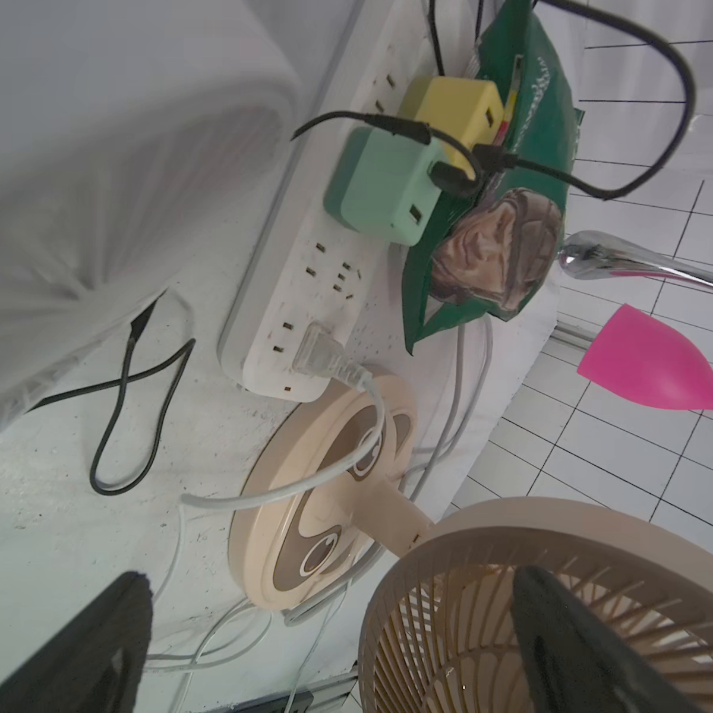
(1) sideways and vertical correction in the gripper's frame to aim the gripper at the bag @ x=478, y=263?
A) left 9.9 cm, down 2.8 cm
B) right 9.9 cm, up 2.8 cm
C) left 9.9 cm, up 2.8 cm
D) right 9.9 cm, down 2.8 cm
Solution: B)
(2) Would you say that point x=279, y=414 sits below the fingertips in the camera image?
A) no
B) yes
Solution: A)
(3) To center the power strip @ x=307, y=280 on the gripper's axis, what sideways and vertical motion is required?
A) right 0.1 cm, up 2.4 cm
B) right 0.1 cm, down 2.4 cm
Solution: A)
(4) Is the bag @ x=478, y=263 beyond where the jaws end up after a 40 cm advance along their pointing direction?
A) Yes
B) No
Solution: B)
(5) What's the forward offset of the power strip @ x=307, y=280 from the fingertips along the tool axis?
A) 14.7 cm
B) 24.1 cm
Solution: A)
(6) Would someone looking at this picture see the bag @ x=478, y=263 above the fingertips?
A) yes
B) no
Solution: A)
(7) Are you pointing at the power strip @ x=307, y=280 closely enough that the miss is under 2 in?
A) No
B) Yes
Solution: B)
